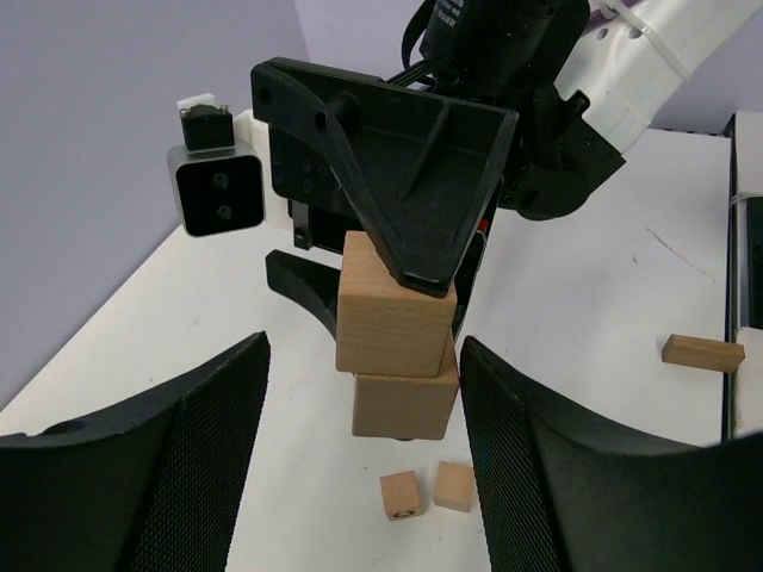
The arm's lateral step to align the jaws with the plain light-tan wood block @ (394, 328) is 10 mm to the right.
The arm's lateral step to align the jaws with the tan wood block @ (396, 408) is 11 mm to the right.
